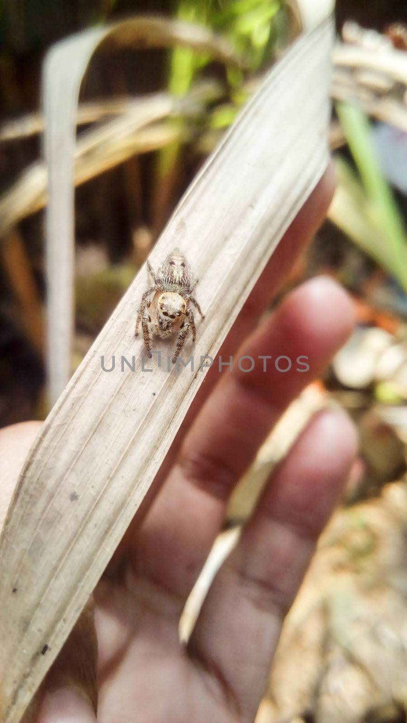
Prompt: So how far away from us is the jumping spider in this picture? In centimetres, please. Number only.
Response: 10

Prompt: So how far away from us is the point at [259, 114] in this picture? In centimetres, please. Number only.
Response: 9

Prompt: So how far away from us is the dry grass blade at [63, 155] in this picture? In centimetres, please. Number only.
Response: 10

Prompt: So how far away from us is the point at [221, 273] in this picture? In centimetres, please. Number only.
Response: 9

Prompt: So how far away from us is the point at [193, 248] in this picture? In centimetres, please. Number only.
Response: 9

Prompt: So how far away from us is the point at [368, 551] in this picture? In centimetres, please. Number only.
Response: 15

